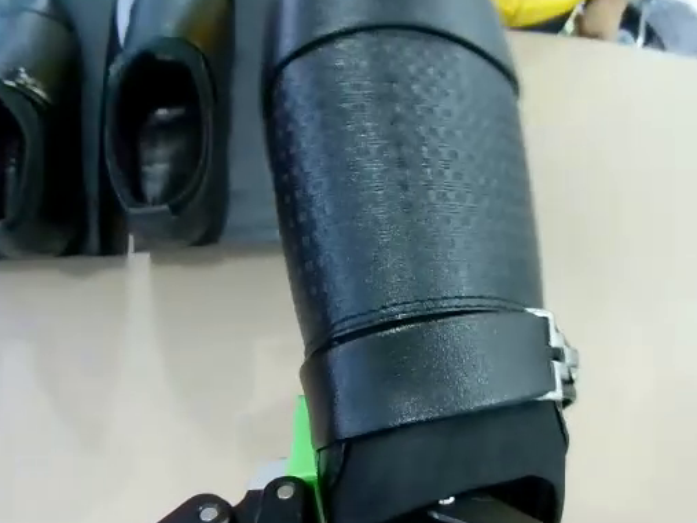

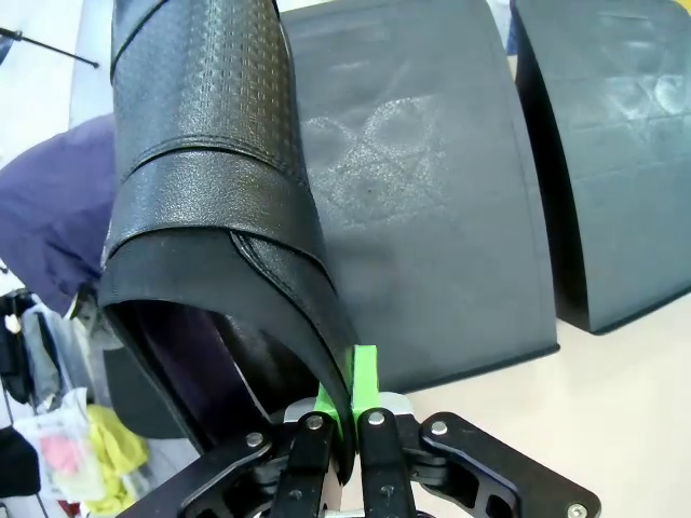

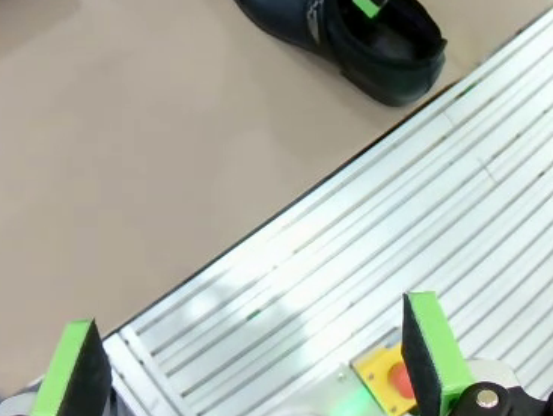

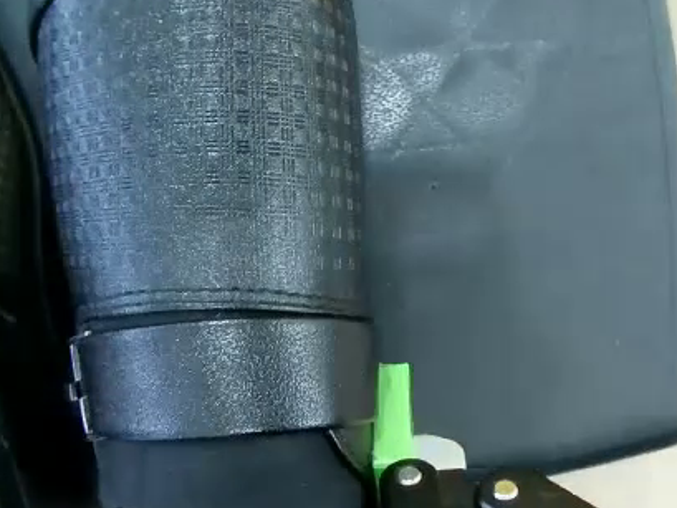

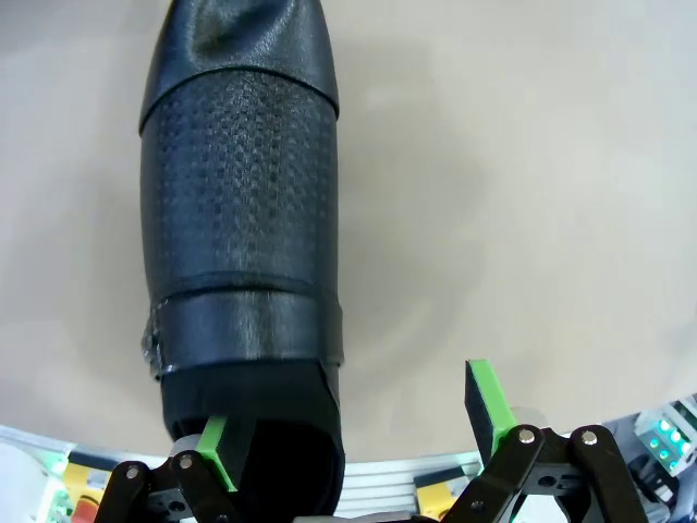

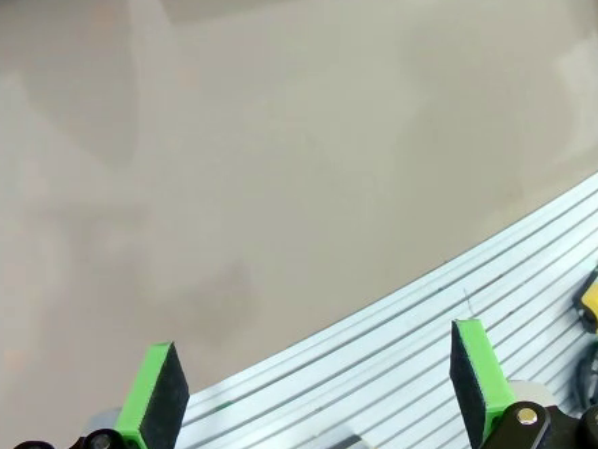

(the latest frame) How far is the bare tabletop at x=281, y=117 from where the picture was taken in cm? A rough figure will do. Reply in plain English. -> The depth is 40 centimeters.
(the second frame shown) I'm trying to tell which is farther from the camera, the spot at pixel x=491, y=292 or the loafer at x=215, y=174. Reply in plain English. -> Looks like the spot at pixel x=491, y=292.
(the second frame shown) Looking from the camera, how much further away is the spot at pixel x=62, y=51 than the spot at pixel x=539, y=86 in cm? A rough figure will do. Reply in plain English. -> 115 centimeters, approximately.
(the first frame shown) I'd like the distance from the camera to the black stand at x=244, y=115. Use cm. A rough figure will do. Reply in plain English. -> Somewhere near 37 centimeters.
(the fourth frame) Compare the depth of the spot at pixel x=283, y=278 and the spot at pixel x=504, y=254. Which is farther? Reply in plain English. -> The farther one is the spot at pixel x=504, y=254.
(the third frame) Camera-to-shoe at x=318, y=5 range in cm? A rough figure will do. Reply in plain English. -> Close to 45 centimeters.
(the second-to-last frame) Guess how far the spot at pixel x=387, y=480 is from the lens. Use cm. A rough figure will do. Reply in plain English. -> 50 centimeters.
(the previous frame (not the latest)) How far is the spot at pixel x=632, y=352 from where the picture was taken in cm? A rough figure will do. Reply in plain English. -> 28 centimeters, roughly.
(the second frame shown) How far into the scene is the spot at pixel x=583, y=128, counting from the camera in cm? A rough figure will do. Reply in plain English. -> Somewhere near 21 centimeters.
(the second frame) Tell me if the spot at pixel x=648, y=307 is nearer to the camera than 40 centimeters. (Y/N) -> Y
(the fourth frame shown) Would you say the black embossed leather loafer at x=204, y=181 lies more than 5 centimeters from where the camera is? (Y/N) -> Y
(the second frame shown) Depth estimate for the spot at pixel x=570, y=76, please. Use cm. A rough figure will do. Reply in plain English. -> Looks like 21 centimeters.
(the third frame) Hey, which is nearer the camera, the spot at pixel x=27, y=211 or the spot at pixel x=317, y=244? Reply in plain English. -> The spot at pixel x=27, y=211 is the nearer one.
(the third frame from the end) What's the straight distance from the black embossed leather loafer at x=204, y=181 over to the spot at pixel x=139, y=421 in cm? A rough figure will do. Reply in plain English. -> I get 4 centimeters.
